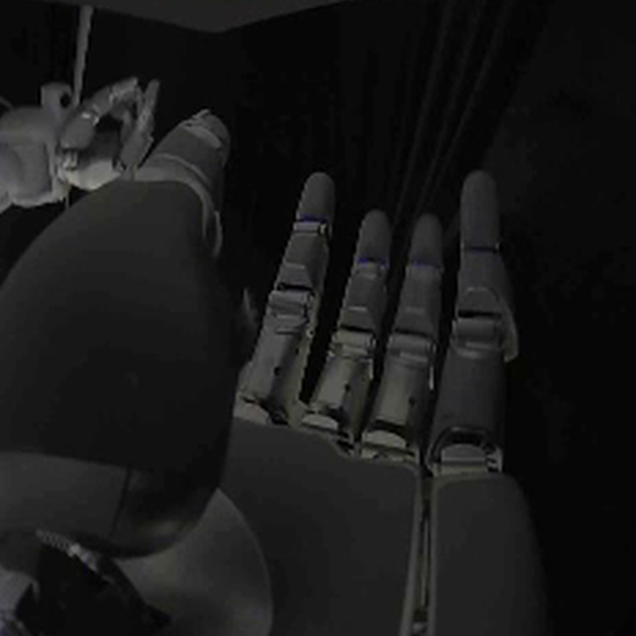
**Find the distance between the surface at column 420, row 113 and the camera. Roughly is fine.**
It's 43 inches away.

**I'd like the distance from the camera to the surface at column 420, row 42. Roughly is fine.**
The depth is 39 inches.

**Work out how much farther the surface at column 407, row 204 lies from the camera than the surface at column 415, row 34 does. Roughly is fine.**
Just about 13 inches.

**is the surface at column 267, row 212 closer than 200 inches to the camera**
yes

